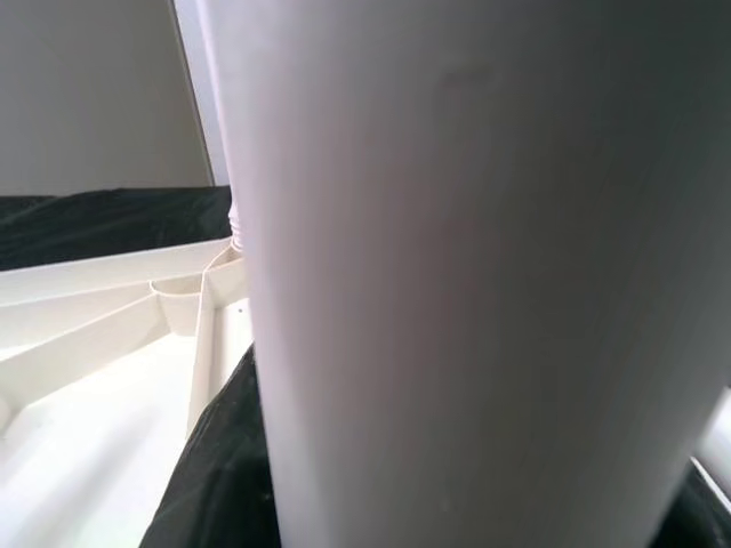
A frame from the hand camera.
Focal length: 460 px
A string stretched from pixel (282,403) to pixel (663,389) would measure 52mm.
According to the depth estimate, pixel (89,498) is 235mm from the camera.
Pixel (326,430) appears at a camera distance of 63mm.
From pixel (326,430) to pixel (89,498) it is 239mm.
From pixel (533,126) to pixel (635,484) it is 52mm.
